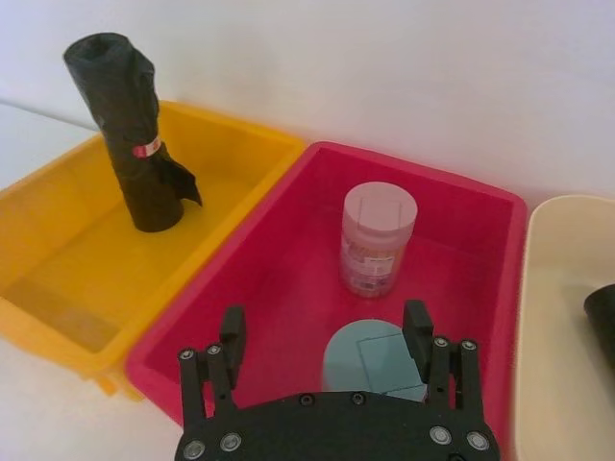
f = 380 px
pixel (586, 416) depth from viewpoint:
24.8 cm
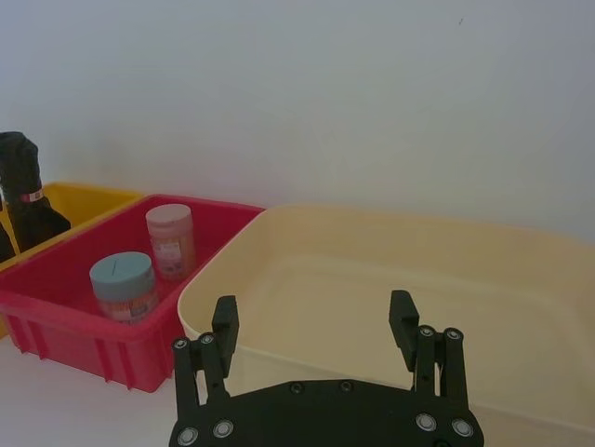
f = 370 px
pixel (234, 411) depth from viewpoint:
10.7 cm
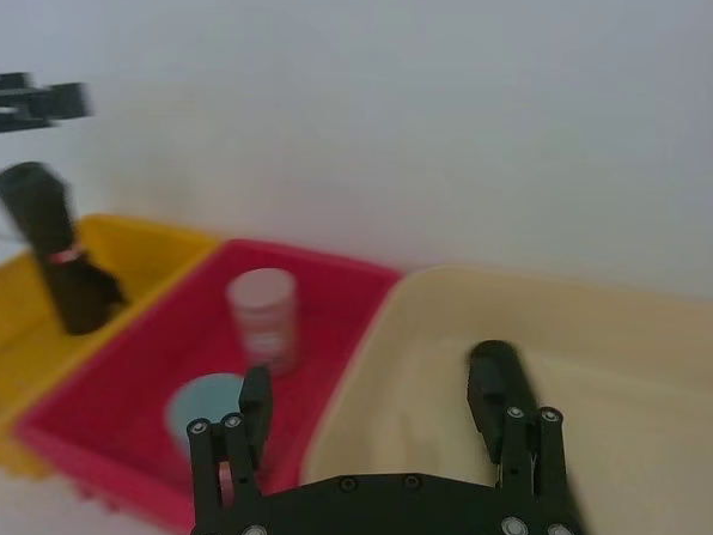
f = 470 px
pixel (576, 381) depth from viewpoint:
39.1 cm
